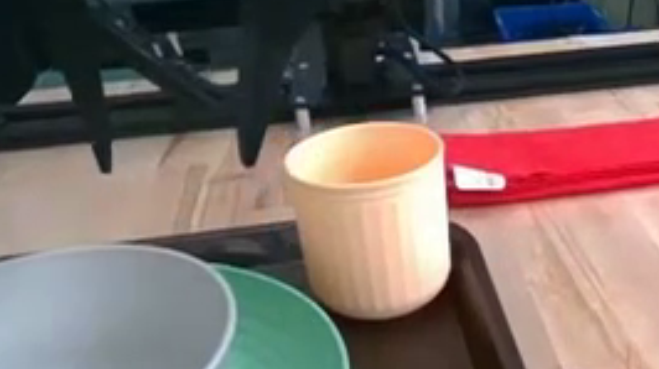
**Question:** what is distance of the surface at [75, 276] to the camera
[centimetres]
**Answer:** The surface at [75, 276] has a depth from the camera of 41.4 cm.

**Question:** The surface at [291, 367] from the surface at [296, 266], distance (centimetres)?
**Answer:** The Euclidean distance from the surface at [291, 367] to the surface at [296, 266] measures 13.2 cm.

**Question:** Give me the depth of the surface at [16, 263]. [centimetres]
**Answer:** The depth of the surface at [16, 263] is 40.8 cm.

